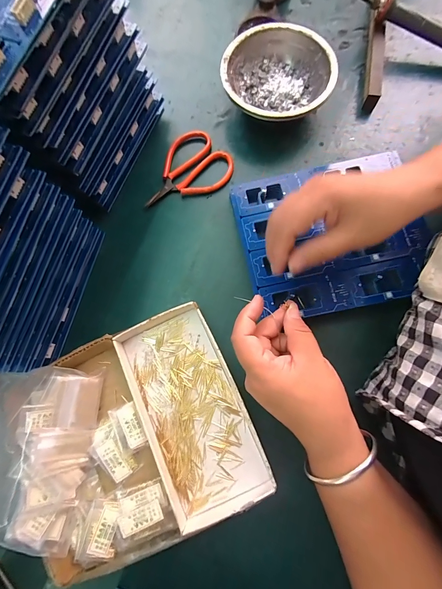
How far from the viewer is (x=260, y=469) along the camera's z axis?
0.270 meters

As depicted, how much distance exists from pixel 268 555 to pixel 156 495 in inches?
5.93

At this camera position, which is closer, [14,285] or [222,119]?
[14,285]

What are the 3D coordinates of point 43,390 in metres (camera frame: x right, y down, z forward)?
(-0.180, 0.098, 0.288)

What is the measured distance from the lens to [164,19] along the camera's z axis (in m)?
0.410

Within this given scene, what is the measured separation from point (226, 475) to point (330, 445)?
0.117 metres

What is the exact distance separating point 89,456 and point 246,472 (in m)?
0.152

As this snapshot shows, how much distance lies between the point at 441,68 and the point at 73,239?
0.509m

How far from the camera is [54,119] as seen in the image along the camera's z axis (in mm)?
239

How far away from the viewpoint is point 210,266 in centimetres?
32.4

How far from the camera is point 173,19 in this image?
16.01 inches

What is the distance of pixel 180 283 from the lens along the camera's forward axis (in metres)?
0.325

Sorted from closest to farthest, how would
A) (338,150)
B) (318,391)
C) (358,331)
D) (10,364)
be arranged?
1. (318,391)
2. (10,364)
3. (358,331)
4. (338,150)

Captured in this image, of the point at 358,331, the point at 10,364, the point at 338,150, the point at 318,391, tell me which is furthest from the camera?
the point at 338,150

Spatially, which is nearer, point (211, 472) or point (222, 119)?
point (211, 472)

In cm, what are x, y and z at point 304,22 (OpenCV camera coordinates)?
(11.5, -37.5, 39.1)

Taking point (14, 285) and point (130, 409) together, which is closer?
point (14, 285)

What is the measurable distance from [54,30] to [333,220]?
0.247 meters

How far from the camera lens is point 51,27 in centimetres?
20.3

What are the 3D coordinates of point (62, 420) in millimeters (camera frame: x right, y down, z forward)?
(-151, 121, 270)

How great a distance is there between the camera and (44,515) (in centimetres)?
25.0

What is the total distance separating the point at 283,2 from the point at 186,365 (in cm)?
51.5

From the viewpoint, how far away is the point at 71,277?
30.7 cm
